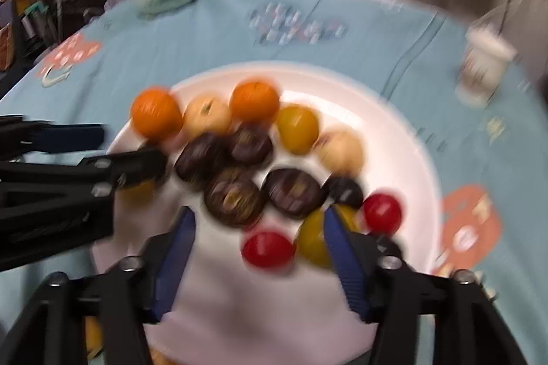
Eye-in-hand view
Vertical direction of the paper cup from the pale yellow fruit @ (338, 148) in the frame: up
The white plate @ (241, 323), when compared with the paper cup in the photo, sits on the left.
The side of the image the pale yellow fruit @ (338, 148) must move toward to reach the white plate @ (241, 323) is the left.
